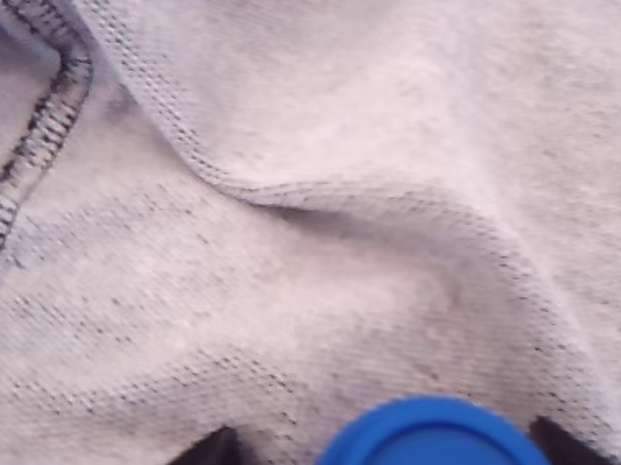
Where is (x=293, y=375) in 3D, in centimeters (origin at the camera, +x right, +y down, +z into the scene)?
(-0.3, 2.5, 12.7)

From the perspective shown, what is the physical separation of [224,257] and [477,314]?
0.049 m

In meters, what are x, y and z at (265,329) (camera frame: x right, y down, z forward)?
(-0.008, 0.018, 0.135)

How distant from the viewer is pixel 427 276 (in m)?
0.142

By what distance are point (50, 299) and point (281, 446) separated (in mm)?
49

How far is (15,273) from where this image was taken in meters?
0.138

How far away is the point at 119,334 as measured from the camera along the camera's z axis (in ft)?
0.438

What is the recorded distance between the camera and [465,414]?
102 millimetres

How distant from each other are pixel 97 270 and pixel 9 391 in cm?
2.6

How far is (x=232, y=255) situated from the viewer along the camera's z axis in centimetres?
14.3

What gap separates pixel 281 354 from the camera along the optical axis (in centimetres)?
12.9

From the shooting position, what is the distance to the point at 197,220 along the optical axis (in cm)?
14.5

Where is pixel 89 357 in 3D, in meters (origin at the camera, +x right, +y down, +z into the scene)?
(-0.038, 0.022, 0.131)

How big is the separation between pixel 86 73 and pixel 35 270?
4.4 centimetres

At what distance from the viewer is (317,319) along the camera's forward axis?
0.136m

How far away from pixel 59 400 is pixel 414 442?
62mm

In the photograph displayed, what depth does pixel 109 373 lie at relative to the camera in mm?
129
